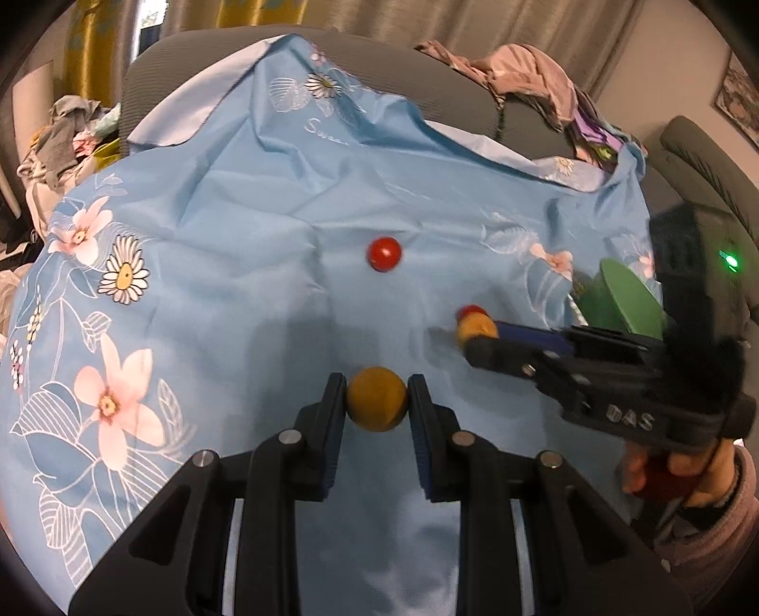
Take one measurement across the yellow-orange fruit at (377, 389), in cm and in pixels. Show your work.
Physical size ≈ 2.6 cm
Endpoints: (377, 366), (377, 432)
Size in pixels = 432 - 366 = 66 px
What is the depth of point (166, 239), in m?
0.19
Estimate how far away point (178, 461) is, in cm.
12.5
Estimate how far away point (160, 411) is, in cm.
13.7
